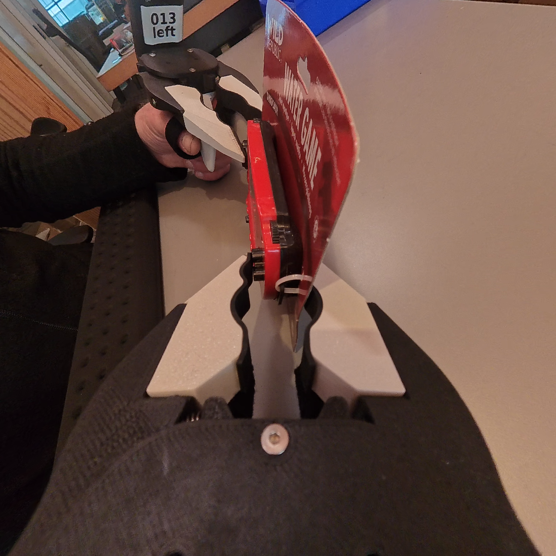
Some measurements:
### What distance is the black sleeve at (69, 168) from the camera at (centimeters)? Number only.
31.5

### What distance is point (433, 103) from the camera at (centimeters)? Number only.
24.0

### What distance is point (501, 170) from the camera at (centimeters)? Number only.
17.9

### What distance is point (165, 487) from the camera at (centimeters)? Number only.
4.3

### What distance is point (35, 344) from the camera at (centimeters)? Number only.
24.1

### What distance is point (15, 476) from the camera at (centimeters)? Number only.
22.2

